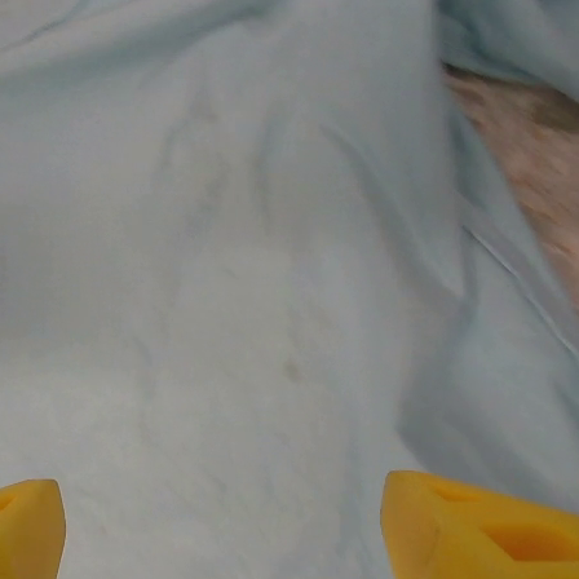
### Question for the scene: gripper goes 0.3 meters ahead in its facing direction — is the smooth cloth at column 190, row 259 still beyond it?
no

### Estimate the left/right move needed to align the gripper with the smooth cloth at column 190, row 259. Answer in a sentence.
The lateral offset of the smooth cloth at column 190, row 259 from the gripper fingertips is 12 millimeters left.

